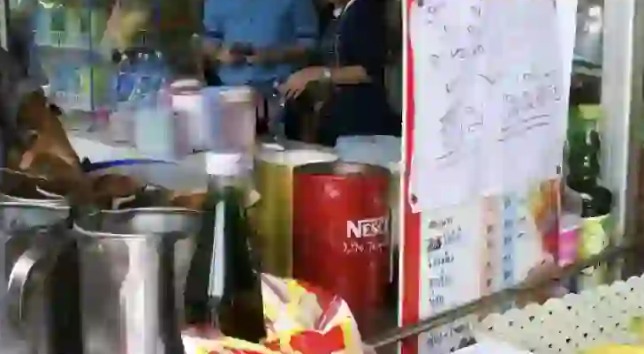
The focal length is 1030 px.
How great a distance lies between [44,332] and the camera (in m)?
0.77

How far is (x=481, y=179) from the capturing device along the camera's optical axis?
3.27 feet

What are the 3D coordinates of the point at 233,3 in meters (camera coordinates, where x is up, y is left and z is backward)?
(0.46, 0.24, -2.74)

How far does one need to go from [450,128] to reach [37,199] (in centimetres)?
37

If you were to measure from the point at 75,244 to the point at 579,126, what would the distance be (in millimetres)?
756

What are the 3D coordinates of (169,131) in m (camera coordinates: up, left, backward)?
(0.06, 0.19, -1.27)

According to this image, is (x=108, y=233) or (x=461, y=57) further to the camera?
(x=461, y=57)

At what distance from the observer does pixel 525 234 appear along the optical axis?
3.50ft

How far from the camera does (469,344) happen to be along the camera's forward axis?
0.99 metres

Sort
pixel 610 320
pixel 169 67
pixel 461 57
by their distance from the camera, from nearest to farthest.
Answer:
pixel 461 57 < pixel 610 320 < pixel 169 67

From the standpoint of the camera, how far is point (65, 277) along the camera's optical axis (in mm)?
763

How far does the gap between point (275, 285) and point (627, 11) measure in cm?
77

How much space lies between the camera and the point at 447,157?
95 centimetres

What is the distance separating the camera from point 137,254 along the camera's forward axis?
0.73 metres

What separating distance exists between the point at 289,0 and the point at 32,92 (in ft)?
4.23

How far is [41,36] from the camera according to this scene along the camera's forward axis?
2353 mm

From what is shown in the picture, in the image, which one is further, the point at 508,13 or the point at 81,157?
the point at 81,157

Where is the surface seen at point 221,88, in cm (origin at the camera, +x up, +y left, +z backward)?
(11, 13, -128)

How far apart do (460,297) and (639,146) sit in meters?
0.50

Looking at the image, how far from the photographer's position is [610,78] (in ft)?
4.40

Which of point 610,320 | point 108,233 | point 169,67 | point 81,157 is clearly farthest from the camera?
point 169,67

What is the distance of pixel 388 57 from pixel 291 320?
1.52 m

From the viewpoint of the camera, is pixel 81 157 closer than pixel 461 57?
No
